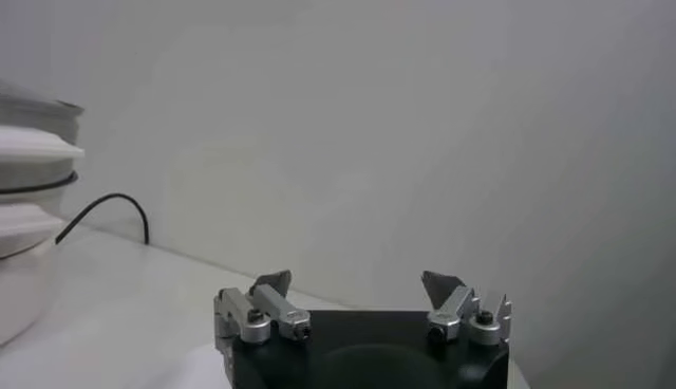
| point (216, 214) depth (from camera) | 0.601 m |
| farther-by point (307, 114) vs point (138, 367) | 0.246 m |
| point (151, 150) to point (45, 172) depth separation | 0.323 m |
